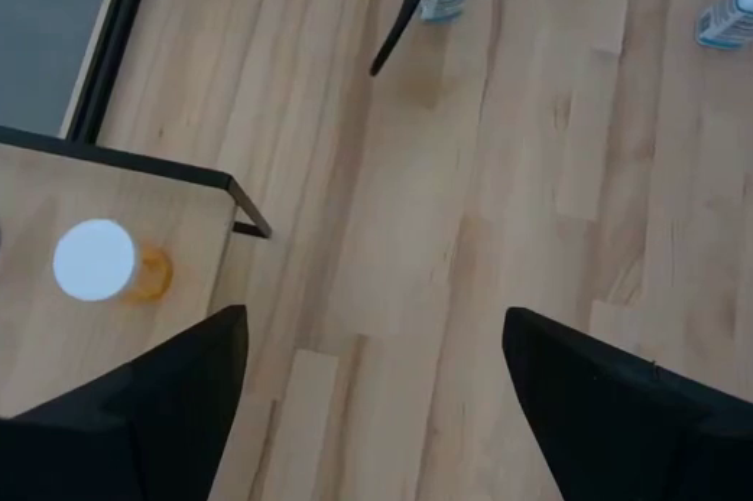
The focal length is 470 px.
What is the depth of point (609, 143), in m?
0.484
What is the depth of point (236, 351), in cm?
9.5
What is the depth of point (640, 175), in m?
0.478
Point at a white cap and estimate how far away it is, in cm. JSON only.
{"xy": [97, 263], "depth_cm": 24.8}
